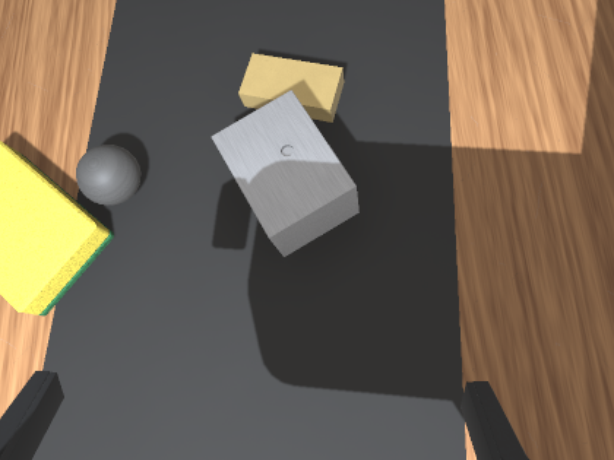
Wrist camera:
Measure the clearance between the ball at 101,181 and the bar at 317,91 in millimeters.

87

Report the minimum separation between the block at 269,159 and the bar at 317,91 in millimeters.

8

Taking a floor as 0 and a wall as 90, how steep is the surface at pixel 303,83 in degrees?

0

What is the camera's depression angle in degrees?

73

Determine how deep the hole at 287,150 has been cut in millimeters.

3

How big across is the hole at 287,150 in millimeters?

8

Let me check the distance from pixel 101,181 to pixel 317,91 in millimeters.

160

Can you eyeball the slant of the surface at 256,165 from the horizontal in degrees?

0

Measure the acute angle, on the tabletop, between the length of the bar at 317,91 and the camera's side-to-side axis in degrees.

15

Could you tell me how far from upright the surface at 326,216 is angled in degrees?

0

